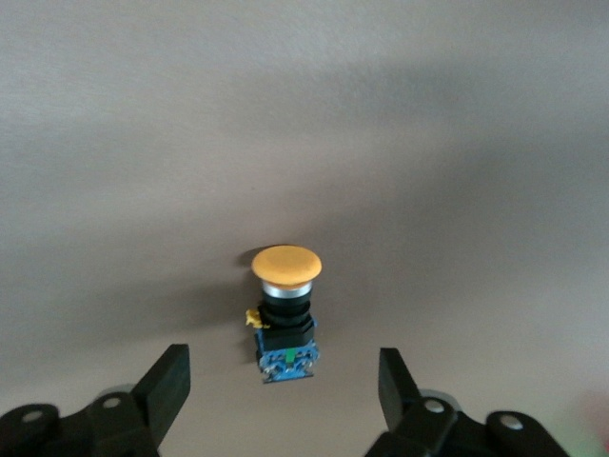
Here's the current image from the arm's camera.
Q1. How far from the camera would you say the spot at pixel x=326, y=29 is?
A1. ~191 millimeters.

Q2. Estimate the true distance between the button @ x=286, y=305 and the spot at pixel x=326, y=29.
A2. ~149 millimeters.

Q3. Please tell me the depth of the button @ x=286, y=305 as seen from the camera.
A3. ~208 millimeters.

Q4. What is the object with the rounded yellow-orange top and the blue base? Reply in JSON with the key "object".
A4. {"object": "push button switch"}

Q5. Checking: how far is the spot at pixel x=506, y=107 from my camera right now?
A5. ~233 millimeters.

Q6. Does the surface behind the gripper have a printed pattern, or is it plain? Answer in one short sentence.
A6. It is a plain greyish surface with soft shadows and no printed pattern.

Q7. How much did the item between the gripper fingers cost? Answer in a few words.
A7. Can't tell from the photo.

